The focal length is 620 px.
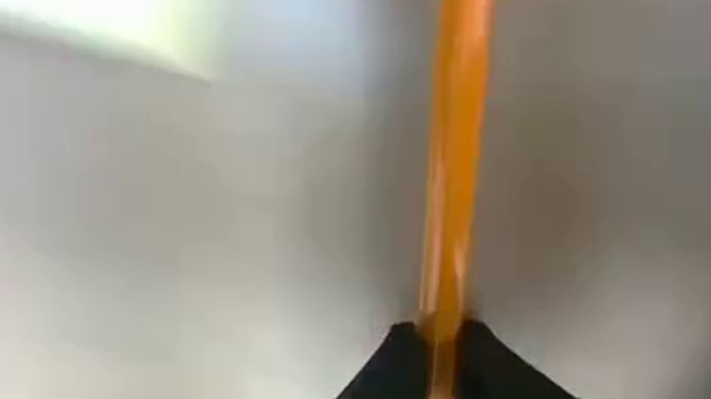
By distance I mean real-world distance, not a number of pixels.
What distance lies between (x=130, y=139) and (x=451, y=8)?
0.058 meters

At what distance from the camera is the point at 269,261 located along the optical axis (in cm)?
11.5

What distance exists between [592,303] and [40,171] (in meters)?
0.103

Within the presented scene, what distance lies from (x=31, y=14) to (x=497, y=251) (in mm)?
85

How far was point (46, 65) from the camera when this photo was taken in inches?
4.19

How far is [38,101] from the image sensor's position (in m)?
0.109

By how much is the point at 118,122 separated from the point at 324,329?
52 millimetres

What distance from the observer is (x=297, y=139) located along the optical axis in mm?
107

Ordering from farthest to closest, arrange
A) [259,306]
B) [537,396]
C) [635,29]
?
[259,306] → [635,29] → [537,396]

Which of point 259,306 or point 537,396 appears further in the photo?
point 259,306

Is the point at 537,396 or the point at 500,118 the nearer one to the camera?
the point at 537,396

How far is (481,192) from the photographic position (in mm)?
104

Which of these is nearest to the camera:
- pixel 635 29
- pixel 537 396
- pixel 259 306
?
pixel 537 396

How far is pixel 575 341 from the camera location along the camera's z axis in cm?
11.3

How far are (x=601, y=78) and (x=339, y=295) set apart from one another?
0.059m

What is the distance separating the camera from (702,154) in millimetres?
99

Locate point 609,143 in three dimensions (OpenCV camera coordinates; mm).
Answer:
(42, -9, 100)

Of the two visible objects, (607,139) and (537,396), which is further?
(607,139)

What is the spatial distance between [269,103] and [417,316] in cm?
4.6

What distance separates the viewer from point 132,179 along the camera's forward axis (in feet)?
0.369

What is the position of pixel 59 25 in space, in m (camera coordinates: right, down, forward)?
(-0.046, -0.027, 0.103)

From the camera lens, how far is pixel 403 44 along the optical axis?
98 millimetres

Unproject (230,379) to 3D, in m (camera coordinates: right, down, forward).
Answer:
(-0.025, 0.037, 0.125)
